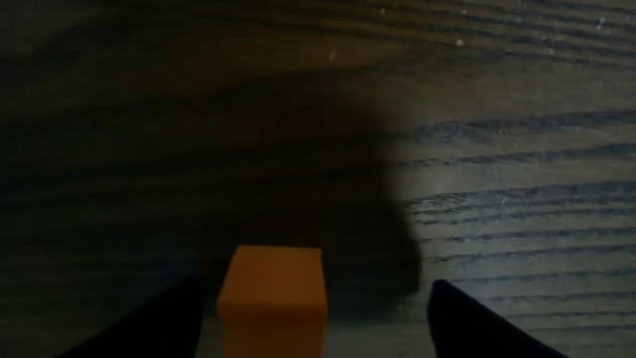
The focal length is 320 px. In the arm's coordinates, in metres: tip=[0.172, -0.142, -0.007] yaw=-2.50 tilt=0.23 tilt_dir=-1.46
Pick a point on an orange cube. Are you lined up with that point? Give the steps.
Orange cube: at (272, 297)
Where the gripper would land: (311, 299)
Offset right in the picture ≈ -0.010 m
Offset up in the picture ≈ 0.015 m
Picture right, in the arm's axes = (cos(yaw), sin(yaw)) = (cos(-2.50), sin(-2.50)) = (-0.801, -0.598)
Picture up, in the arm's axes = (-sin(yaw), cos(yaw)) = (0.598, -0.801)
Move = offset right × picture right + offset up × picture up = -0.010 × (-0.801, -0.598) + 0.015 × (0.598, -0.801) = (0.017, -0.006) m
New position = tip + move = (0.172, -0.142) + (0.017, -0.006) = (0.189, -0.148) m
Distance to move = √(0.017² + (-0.006)²) = 0.018 m
Lined up (within 0.02 m)? 0.018 < 0.02, so yes
